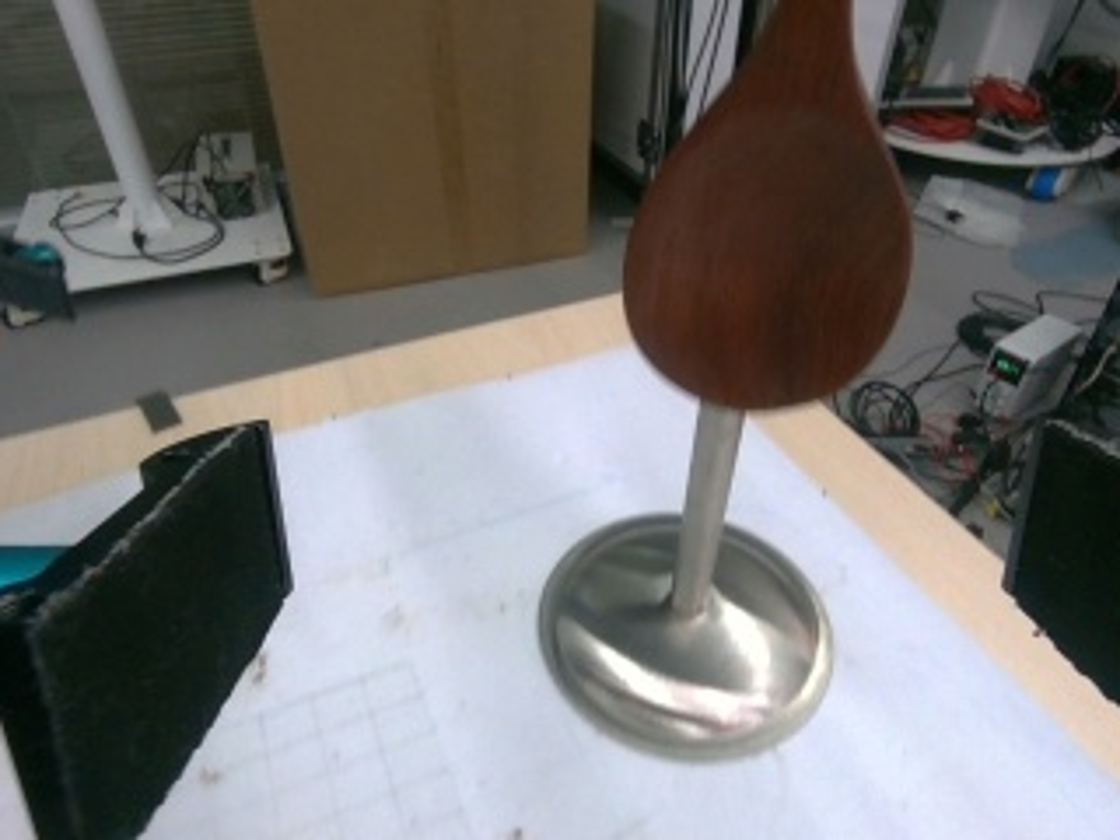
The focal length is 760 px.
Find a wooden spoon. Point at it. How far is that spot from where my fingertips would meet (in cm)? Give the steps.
Where the fingertips would meet: at (624, 463), depth ≈ 11.2 cm
Wooden spoon: at (768, 250), depth ≈ 19.4 cm
Ahead = object depth − fingertip depth = 19.4 − 11.2 = 8.2 cm
Right of the fingertips ≈ 4.3 cm
Down from the fingertips ≈ -4.9 cm
Distance = √(ahead² + right² + down²) = √(8.2² + 4.3² + (-4.9)²) = 10.5 cm
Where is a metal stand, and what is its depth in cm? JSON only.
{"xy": [684, 631], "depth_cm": 38.0}
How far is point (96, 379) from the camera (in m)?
1.61
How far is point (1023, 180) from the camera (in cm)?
252.9
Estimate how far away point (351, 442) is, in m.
0.50
